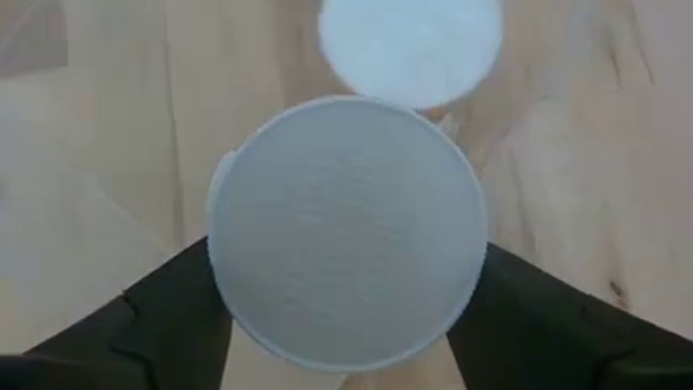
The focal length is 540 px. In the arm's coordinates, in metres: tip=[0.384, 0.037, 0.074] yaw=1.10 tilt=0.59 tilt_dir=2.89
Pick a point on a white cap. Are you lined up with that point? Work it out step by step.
White cap: at (347, 208)
Spot straight below the gripper: (336, 247)
Gap right in the image ≈ 0.003 m
Gap up in the image ≈ 0.006 m
Image right, in the arm's axes = (cos(yaw), sin(yaw)) = (cos(1.10), sin(1.10)) = (0.454, 0.891)
Image up, in the arm's axes = (-sin(yaw), cos(yaw)) = (-0.891, 0.454)
Move = gap right × image right + gap up × image up = 0.003 × (0.454, 0.891) + 0.006 × (-0.891, 0.454) = (-0.004, 0.005) m
Target = tip + move = (0.384, 0.037) + (-0.004, 0.005) = (0.380, 0.042) m
Distance to move = √((-0.004)² + 0.005²) = 0.006 m
Lined up (within 0.02 m)? 0.006 < 0.02, so yes
